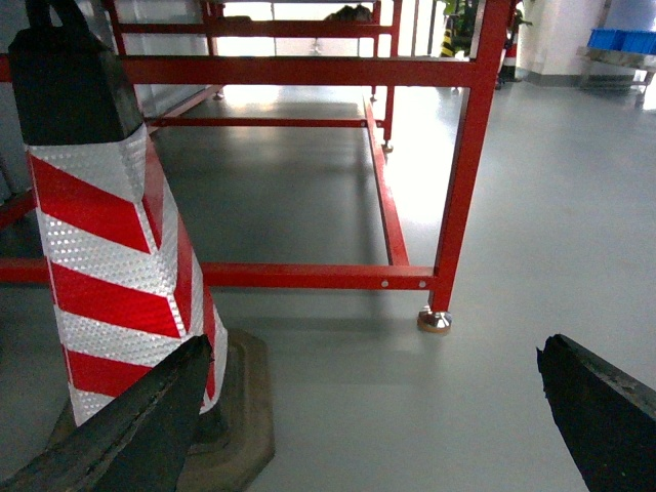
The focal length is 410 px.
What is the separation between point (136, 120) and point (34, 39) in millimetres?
117

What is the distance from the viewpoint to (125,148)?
1.511 feet

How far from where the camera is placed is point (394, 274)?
34.40 inches

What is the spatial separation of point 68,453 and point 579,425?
95 mm

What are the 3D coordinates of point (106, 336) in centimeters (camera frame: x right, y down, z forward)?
(-30.3, 10.9, 53.9)

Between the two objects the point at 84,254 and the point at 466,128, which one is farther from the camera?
the point at 466,128

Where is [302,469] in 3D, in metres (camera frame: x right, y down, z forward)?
(-0.052, 0.346, 0.654)

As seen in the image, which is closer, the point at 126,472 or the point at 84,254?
the point at 126,472

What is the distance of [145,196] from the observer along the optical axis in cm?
49.2

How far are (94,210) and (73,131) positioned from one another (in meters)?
0.088

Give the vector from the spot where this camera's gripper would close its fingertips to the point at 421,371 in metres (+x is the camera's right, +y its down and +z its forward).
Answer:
(0.166, 0.216, 0.733)

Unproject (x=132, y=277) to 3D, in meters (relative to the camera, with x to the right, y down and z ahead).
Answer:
(-0.254, 0.029, 0.513)

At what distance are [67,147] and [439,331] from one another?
77.0cm

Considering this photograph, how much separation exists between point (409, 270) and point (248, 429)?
44.8 centimetres

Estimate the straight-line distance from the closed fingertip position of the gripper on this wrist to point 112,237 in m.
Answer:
0.477

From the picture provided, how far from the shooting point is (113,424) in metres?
0.067

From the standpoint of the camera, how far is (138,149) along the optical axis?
49.1cm

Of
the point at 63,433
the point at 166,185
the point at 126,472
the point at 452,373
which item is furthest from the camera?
the point at 452,373

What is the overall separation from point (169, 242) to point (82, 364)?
0.204 meters

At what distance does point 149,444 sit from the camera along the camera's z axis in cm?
7.1

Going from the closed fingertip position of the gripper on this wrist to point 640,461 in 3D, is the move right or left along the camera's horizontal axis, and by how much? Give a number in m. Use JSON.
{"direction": "right", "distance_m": 0.045}

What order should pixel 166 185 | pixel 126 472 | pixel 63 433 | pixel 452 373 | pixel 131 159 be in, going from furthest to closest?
pixel 452 373, pixel 63 433, pixel 166 185, pixel 131 159, pixel 126 472

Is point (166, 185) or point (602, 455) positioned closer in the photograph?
point (602, 455)

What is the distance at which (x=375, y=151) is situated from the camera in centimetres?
155.7

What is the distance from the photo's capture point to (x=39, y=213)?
469 mm

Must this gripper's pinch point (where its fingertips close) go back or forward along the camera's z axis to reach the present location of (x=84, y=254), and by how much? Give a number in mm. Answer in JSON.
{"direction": "forward", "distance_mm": 390}

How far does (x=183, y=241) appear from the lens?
0.600m
